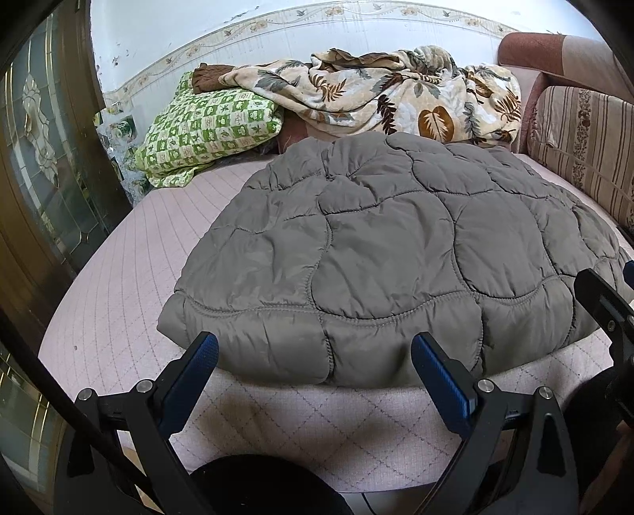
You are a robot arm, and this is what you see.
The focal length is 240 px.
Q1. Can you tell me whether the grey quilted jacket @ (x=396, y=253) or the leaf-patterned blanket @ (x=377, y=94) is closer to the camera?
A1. From the camera's viewpoint, the closer of the grey quilted jacket @ (x=396, y=253) and the leaf-patterned blanket @ (x=377, y=94) is the grey quilted jacket.

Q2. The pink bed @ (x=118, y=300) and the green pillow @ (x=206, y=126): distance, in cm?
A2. The green pillow @ (x=206, y=126) lies at a distance from the pink bed @ (x=118, y=300) of about 52.1 centimetres.

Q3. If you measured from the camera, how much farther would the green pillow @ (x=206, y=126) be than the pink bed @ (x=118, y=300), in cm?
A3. From the viewpoint, the green pillow @ (x=206, y=126) is farther than the pink bed @ (x=118, y=300) by approximately 26.2 centimetres.

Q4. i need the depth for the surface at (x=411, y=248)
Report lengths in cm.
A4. The estimated depth of the surface at (x=411, y=248) from the camera is 15.3 centimetres.

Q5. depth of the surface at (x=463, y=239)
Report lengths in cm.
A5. From the look of it, the surface at (x=463, y=239) is 14.9 centimetres from the camera.

